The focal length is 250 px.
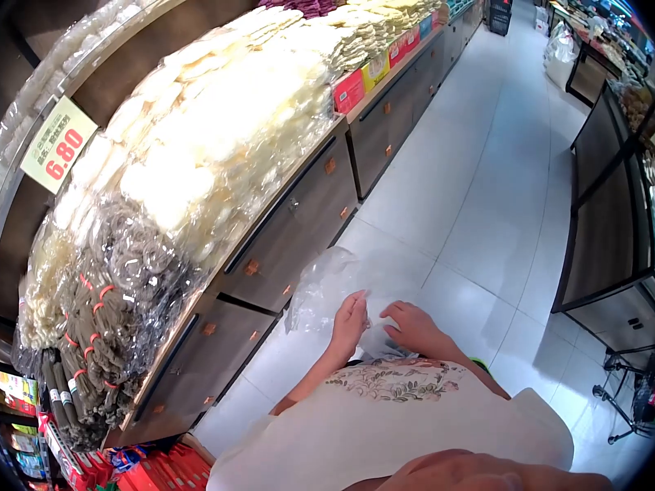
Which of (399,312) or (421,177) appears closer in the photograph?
(399,312)

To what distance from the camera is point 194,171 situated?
67.1cm

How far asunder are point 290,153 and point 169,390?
3.365ft

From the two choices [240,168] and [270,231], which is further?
[270,231]

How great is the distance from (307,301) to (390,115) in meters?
1.12

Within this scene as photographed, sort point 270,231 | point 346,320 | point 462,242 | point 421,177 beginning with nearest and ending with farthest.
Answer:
1. point 346,320
2. point 270,231
3. point 462,242
4. point 421,177

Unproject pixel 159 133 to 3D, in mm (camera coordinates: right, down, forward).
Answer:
(-567, -377, 654)

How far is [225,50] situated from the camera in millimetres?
681

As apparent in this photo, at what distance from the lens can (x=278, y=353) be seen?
121.3cm

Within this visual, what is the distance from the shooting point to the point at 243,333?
3.453 feet

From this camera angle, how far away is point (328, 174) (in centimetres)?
100.7

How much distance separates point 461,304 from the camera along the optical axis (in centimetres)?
122.4

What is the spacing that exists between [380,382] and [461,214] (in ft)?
4.65

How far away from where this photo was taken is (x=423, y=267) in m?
1.34

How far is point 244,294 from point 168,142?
2.065 feet

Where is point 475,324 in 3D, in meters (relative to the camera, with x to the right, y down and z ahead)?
(0.808, 0.436, 1.158)

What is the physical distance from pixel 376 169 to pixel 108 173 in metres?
1.32

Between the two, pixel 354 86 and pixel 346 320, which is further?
pixel 354 86

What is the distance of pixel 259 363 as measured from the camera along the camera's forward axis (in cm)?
125.1

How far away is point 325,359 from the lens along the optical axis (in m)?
0.39

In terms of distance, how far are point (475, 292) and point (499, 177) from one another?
87.3 cm

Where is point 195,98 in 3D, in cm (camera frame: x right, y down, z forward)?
(-46.5, -51.9, 69.4)

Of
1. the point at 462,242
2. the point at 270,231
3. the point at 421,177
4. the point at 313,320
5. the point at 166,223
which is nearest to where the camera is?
the point at 313,320
